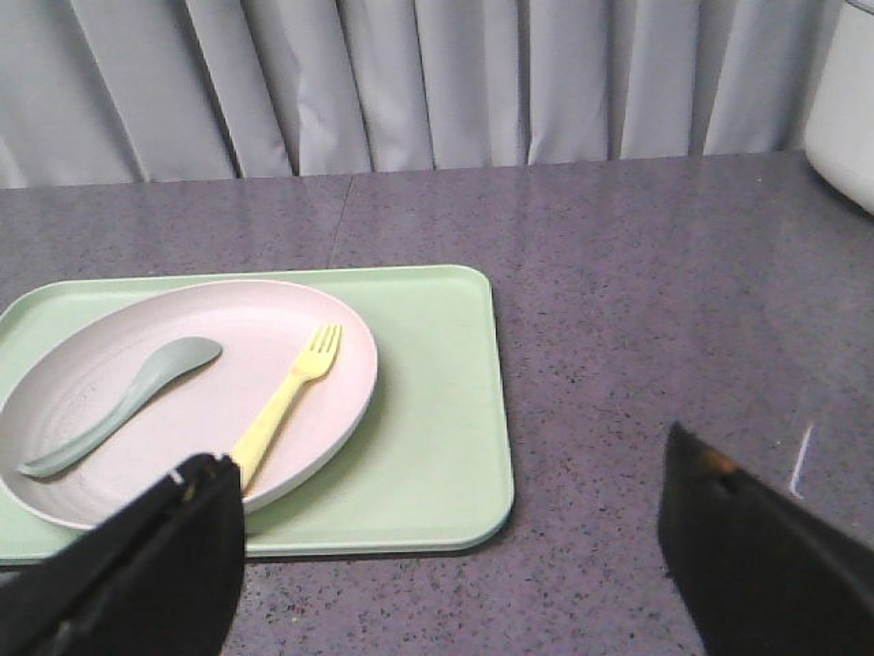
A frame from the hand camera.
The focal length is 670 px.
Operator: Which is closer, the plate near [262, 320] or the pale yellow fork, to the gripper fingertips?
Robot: the pale yellow fork
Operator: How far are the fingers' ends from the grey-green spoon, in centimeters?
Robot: about 37.8 centimeters
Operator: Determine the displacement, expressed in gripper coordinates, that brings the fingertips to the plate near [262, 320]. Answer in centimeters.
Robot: left: 13.0 centimeters, down: 10.8 centimeters, forward: 36.1 centimeters
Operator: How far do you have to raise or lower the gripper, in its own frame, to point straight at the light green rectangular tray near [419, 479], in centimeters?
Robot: down: 14.9 centimeters
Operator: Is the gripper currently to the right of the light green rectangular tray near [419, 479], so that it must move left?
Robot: yes
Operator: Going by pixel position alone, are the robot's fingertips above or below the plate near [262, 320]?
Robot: below
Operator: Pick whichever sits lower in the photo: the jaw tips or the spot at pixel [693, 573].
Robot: the spot at pixel [693, 573]
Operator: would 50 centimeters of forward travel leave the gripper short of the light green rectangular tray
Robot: no
